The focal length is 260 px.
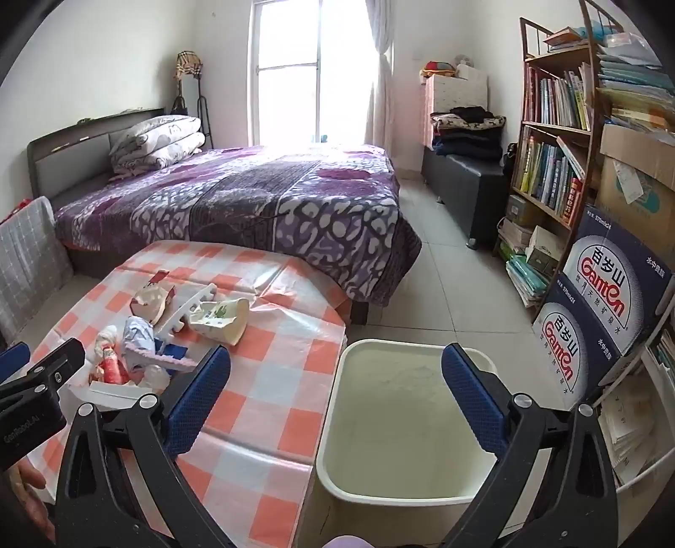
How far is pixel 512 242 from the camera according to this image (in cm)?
91.6

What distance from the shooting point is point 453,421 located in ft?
1.229

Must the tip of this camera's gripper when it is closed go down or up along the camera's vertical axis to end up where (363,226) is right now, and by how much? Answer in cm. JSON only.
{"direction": "up", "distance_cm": 14.3}

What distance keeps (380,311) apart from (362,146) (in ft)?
4.128

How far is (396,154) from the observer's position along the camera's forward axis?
228.1 cm

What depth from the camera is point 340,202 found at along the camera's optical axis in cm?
58.5

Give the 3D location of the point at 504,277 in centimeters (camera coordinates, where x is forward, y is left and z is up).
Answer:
(97.2, -72.9, -1.0)

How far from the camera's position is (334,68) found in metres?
1.949

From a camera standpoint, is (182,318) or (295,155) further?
(295,155)

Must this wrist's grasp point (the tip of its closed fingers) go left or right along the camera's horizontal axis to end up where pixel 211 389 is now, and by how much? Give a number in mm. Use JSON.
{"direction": "left", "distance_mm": 51}

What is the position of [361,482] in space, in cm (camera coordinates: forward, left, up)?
(35.9, -4.3, -37.6)

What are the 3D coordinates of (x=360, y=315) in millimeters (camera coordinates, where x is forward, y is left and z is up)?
(731, -65, -114)

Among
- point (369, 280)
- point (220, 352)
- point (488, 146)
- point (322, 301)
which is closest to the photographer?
point (220, 352)

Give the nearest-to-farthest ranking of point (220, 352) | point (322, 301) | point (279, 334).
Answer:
point (220, 352) → point (279, 334) → point (322, 301)

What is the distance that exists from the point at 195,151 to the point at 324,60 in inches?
59.62

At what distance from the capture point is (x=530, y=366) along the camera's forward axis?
0.586m

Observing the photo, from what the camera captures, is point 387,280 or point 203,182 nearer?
point 387,280

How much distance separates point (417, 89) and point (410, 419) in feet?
8.365

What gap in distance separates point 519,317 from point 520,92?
1.370 m

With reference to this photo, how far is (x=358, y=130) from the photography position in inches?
89.91

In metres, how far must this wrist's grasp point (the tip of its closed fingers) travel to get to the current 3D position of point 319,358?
0.217

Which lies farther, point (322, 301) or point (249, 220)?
point (249, 220)

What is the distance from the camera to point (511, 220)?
937mm

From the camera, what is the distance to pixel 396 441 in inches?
16.77

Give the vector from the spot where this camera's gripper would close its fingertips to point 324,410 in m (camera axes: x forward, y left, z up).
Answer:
(0.139, 0.016, -0.117)

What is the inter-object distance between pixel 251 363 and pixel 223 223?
0.415 metres

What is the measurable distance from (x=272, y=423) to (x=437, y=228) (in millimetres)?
1358
